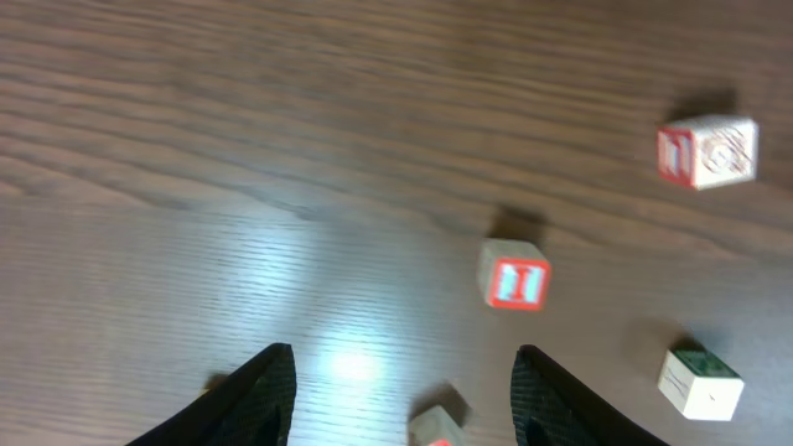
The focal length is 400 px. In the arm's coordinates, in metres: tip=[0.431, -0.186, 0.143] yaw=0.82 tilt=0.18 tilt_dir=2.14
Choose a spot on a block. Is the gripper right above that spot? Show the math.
Block: at (709, 143)
Spot straight below the gripper: (386, 209)
Error right in the image ~ 0.162 m
Error up in the image ~ 0.043 m
Image right, in the arm's axes = (cos(yaw), sin(yaw)) = (cos(0.82), sin(0.82)) = (0.682, 0.731)
Image up, in the arm's axes = (-sin(yaw), cos(yaw)) = (-0.731, 0.682)
Move = error right * image right + error up * image up = 0.162 * (0.682, 0.731) + 0.043 * (-0.731, 0.682) = (0.079, 0.148) m
Target = tip + move = (0.431, -0.186) + (0.079, 0.148) = (0.510, -0.038) m
Length of the move = sqrt(0.079**2 + 0.148**2) = 0.168 m
Lined up (within 0.02 m)? 0.168 >= 0.02, so no
